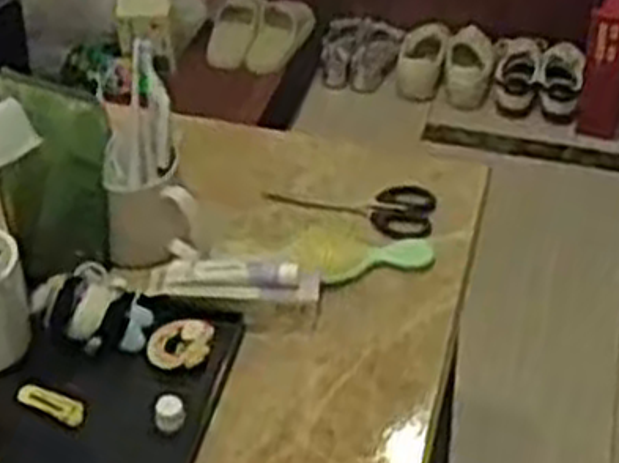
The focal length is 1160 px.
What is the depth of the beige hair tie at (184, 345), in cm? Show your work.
Opposite edges: (146, 346), (212, 345)
Physical span parallel to the image plane ≈ 5.1 cm
Apparent span = √((212 − 146)² + (346 − 345)²) = 66 px
Distance from the camera = focal length × physical span ÷ apparent span = 1160 × 5.1 ÷ 66 = 89.6 cm
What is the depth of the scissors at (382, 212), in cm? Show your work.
Opposite edges: (264, 198), (437, 198)
Physical span parallel to the image plane ≈ 15.4 cm
Apparent span = 437 − 264 = 173 px
Distance from the camera = focal length × physical span ÷ apparent span = 1160 × 15.4 ÷ 173 = 103.3 cm
